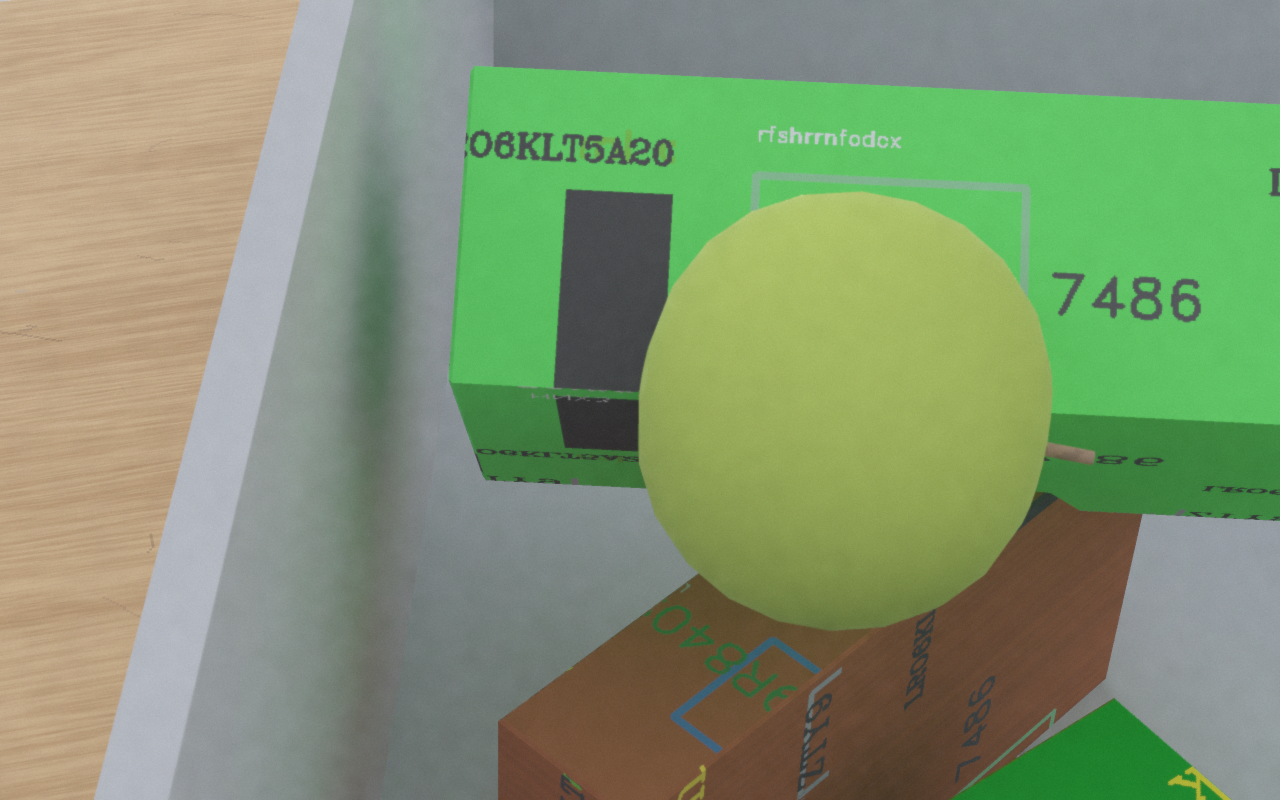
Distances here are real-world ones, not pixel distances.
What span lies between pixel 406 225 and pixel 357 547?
92 millimetres

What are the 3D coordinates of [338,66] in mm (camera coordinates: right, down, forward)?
(-54, -60, 488)

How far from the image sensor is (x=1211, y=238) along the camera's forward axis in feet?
1.704

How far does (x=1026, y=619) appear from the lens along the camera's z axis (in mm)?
615

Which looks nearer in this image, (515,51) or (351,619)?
(351,619)

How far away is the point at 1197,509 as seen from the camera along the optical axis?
0.597 m

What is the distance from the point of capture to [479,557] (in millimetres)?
701

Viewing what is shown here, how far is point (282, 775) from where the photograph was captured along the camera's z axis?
47.1 centimetres

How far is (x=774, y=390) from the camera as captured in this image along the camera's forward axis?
1.446 ft

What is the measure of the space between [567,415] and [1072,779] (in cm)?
13.1

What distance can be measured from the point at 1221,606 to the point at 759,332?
291mm

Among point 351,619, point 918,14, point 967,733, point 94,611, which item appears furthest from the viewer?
point 918,14

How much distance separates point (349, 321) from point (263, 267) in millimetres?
81

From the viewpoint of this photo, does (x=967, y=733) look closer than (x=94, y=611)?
Yes

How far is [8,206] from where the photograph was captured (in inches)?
31.73

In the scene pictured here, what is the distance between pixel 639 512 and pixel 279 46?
0.242 m

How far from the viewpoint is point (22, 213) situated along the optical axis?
804 millimetres

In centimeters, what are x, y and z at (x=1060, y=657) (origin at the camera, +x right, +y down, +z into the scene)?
(10.0, 6.1, 64.4)

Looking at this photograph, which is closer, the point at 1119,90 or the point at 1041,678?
the point at 1041,678

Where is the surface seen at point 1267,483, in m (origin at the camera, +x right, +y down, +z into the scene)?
(0.131, 0.017, 0.566)

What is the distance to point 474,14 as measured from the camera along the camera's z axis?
76.9 cm

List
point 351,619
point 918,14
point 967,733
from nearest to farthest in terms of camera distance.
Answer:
point 351,619, point 967,733, point 918,14

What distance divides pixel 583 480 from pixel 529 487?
118mm
